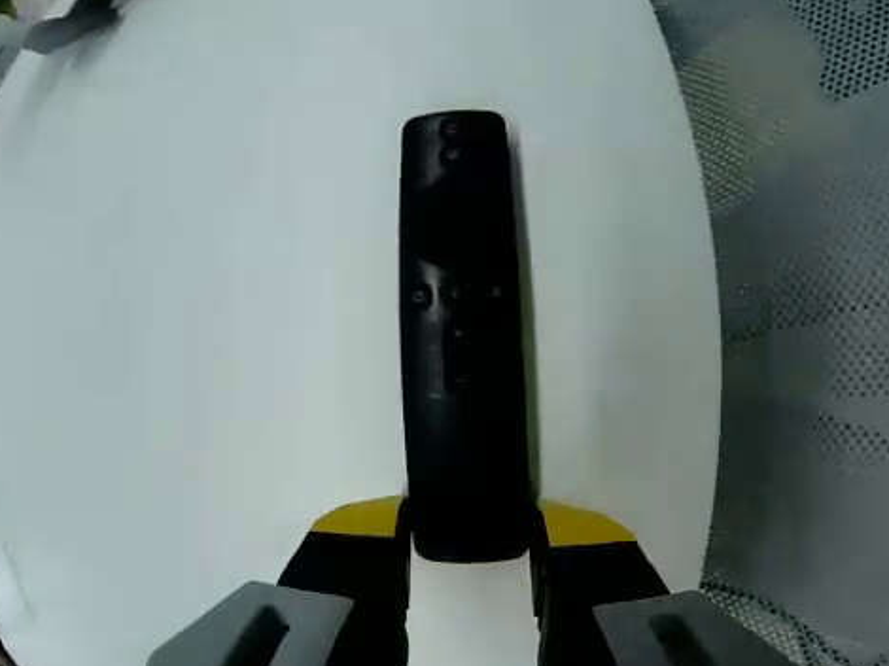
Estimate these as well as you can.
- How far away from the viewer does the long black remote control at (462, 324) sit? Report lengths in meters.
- About 0.12 meters from the camera.
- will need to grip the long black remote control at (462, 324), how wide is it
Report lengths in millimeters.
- It measures about 35 millimeters.
